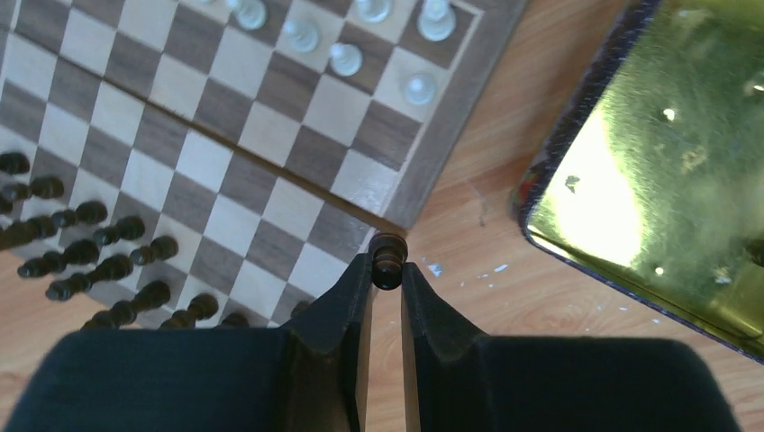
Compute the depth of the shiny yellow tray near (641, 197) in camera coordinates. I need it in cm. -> 22.3 cm
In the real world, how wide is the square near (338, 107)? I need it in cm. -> 2.9 cm
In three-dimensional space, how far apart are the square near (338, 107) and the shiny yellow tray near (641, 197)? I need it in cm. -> 18.1 cm
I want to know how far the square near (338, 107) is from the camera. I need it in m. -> 0.215 m
